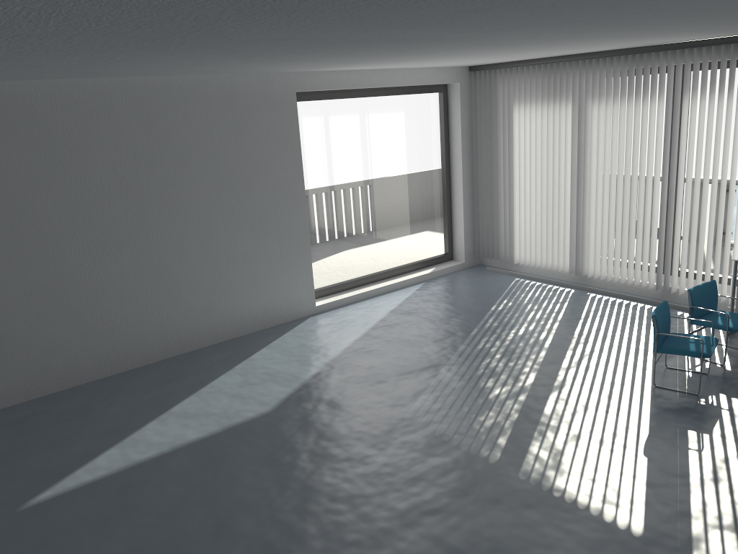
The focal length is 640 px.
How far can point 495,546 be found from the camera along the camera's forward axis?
4.07m

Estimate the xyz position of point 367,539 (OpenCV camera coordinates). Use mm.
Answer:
(-12, 1732, 4225)

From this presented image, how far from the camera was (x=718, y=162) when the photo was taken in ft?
24.6

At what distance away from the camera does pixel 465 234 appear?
10520 millimetres

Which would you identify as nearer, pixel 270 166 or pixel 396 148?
pixel 270 166

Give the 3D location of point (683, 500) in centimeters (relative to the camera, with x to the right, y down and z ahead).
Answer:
(216, 153, 439)

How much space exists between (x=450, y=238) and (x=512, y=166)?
1.60 m

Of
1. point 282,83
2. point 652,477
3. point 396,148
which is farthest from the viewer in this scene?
point 396,148

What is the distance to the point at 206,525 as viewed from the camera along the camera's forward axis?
448 centimetres

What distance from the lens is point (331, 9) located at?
293cm

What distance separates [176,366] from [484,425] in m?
3.69

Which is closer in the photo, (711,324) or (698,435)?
(698,435)

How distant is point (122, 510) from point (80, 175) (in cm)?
360

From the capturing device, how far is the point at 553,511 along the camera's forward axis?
172 inches

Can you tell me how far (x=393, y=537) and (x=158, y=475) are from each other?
2075mm

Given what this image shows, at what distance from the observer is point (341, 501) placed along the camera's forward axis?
4640 mm

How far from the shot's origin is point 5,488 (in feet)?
16.8

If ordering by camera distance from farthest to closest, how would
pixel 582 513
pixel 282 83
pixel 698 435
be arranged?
pixel 282 83 > pixel 698 435 > pixel 582 513

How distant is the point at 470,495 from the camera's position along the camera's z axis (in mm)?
4614

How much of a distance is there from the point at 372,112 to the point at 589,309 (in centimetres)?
410

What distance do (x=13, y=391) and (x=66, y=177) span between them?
7.48 ft

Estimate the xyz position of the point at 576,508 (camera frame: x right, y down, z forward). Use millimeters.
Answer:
(1427, 1586, 4388)

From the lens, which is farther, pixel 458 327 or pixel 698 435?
pixel 458 327
